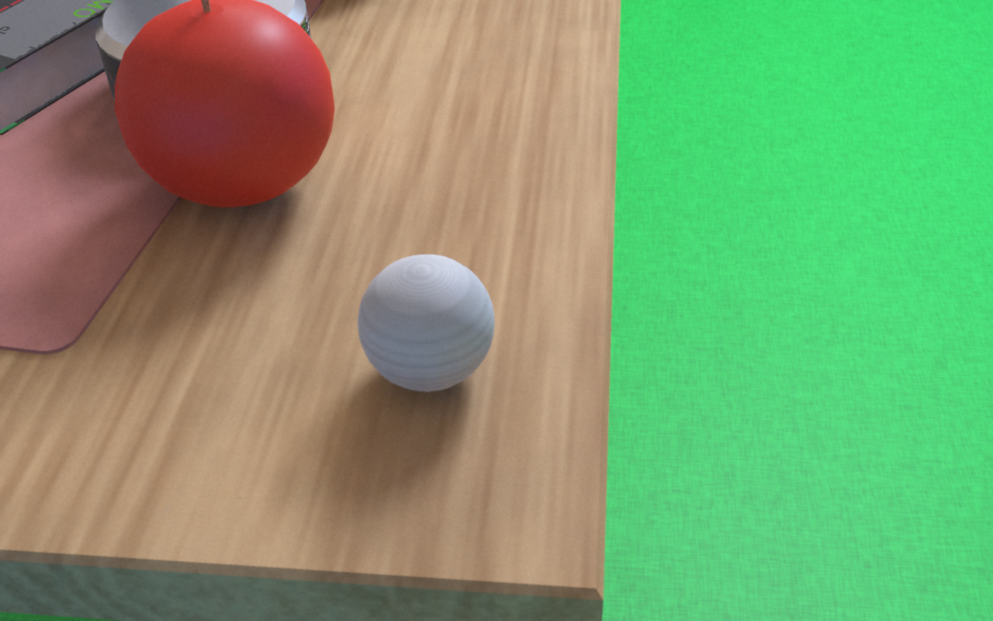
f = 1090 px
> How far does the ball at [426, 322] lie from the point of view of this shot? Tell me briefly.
Maybe 298 millimetres.
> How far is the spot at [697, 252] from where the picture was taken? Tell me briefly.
Close to 1404 millimetres.
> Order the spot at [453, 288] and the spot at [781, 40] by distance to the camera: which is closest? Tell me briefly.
Going with the spot at [453, 288].
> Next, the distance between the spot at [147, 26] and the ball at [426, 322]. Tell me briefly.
About 157 millimetres apart.
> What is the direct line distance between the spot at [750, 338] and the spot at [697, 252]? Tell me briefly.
169 millimetres
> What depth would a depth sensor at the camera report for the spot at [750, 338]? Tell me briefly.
1279 millimetres, roughly.
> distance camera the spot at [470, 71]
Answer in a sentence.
I'd say 472 millimetres.
